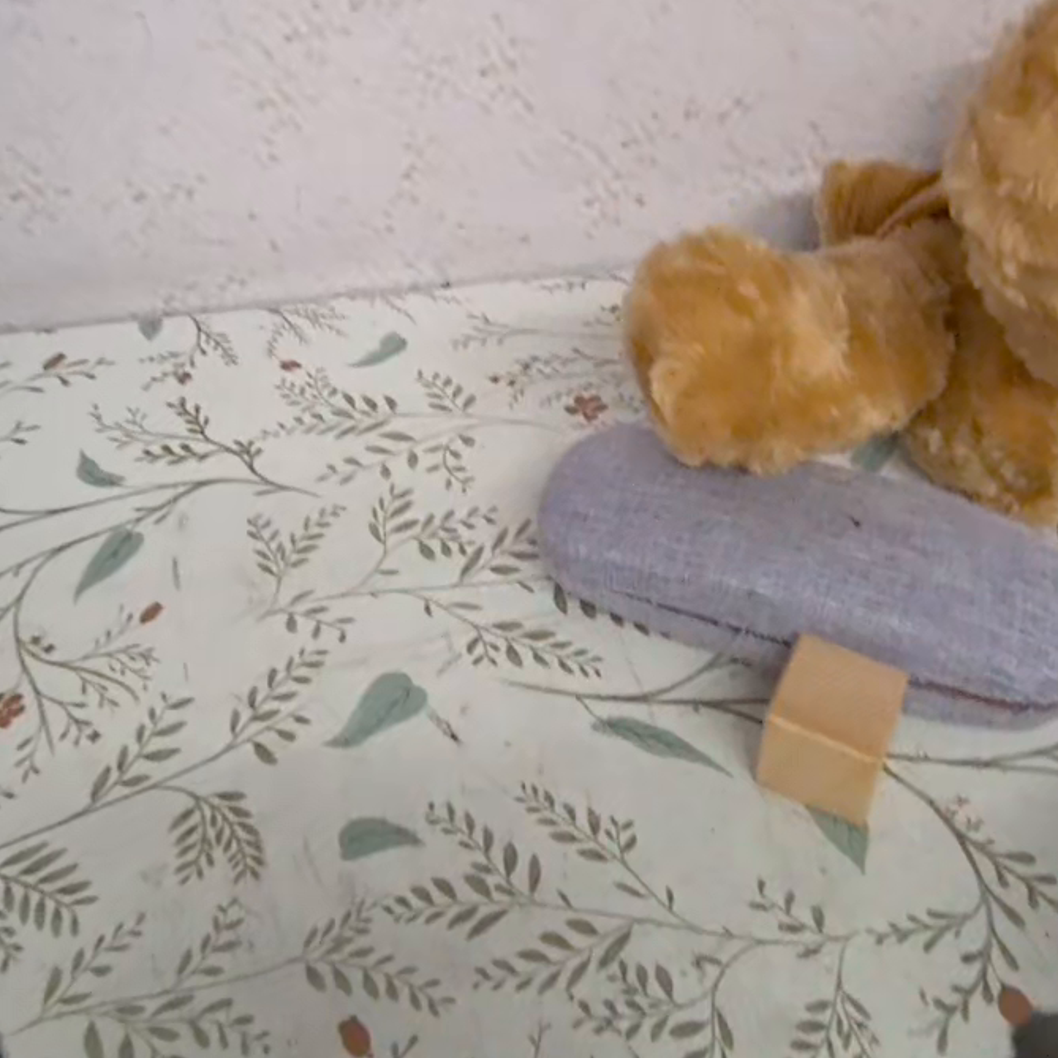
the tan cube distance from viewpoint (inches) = 10
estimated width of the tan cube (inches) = 1
